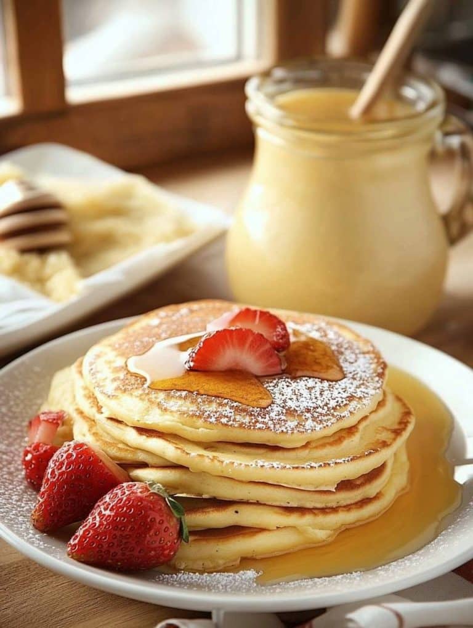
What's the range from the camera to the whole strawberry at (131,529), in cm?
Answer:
The estimated depth of the whole strawberry at (131,529) from the camera is 44 cm.
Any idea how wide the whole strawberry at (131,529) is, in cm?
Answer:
The span of the whole strawberry at (131,529) from edge to edge is 3 cm.
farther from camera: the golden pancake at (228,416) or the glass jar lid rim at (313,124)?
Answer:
Between the glass jar lid rim at (313,124) and the golden pancake at (228,416), the one that lies farther from the camera is the glass jar lid rim.
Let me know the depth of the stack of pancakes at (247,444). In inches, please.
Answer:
Measured from the camera, the stack of pancakes at (247,444) is 18 in away.
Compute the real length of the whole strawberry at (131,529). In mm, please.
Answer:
The longest visible dimension of the whole strawberry at (131,529) is 39 mm.
